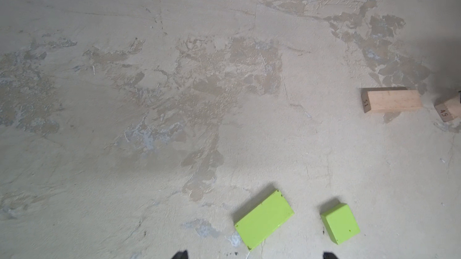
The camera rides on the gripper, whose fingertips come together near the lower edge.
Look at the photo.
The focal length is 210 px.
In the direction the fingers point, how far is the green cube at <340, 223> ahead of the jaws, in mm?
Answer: 98 millimetres
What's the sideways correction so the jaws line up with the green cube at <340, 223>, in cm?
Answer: 9.6 centimetres to the right
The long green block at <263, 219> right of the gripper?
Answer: Yes
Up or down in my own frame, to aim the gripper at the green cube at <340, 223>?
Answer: Down
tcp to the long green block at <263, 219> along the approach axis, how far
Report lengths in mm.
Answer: 96 millimetres
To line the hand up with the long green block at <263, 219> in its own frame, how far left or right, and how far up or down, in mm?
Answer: 11 millimetres to the right; 96 millimetres down
